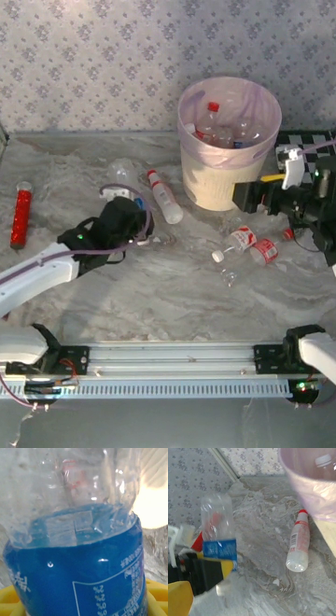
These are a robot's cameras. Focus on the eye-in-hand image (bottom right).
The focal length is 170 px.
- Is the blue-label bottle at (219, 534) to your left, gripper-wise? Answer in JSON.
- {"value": true}
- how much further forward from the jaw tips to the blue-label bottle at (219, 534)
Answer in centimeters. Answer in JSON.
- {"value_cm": 23.5}
